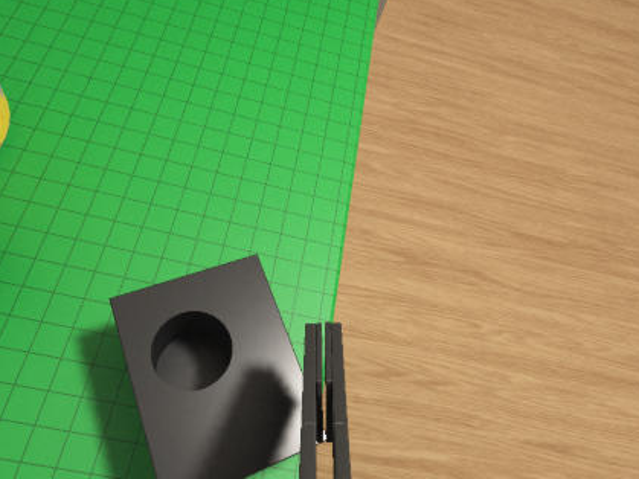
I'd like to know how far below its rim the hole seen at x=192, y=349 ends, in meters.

0.033 m

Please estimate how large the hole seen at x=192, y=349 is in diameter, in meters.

0.027 m

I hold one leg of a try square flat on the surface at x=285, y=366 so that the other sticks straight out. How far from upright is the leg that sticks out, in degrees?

0°

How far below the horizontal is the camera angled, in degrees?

63°

